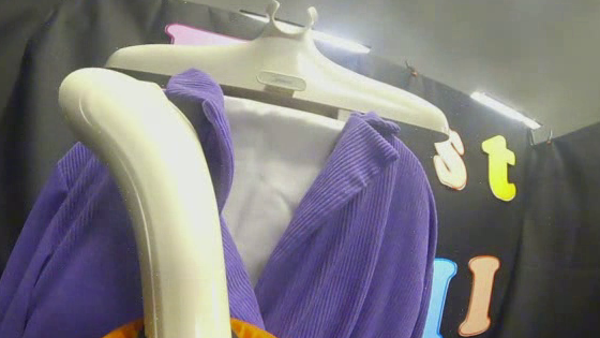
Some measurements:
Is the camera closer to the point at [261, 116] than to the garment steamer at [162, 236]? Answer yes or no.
No.

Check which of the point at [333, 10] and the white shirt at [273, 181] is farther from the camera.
It's the point at [333, 10].

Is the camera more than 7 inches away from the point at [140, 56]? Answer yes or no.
Yes.

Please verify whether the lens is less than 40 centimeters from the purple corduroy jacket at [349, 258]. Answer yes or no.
Yes.

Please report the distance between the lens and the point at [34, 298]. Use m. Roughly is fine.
It's 0.20 meters away.

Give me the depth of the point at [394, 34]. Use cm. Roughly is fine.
265 centimeters.

